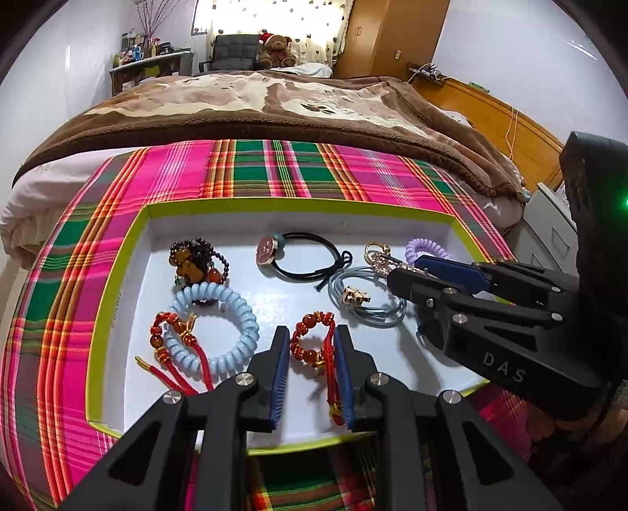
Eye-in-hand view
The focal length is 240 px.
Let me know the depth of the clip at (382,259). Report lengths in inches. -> Around 7.5 inches.
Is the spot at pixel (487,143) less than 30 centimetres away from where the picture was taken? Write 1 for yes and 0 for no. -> 0
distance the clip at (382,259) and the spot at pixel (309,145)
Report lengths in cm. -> It comes to 22.2 centimetres.
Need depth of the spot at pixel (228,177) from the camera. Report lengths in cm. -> I'd say 23.6 centimetres.
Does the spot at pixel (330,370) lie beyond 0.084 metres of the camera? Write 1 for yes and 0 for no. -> 1
